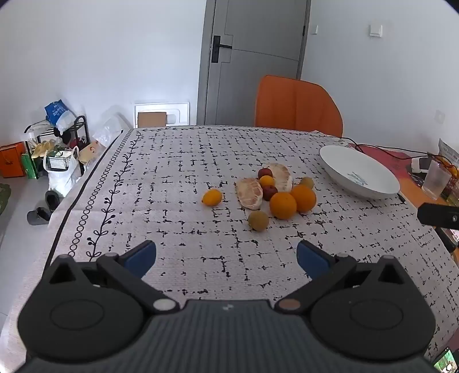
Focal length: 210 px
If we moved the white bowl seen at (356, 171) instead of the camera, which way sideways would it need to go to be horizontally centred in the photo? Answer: left
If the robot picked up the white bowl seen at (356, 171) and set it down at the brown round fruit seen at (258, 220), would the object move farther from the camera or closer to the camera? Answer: closer
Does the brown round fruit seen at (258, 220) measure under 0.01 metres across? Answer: nope
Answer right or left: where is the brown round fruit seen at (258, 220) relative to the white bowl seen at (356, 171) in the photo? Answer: left
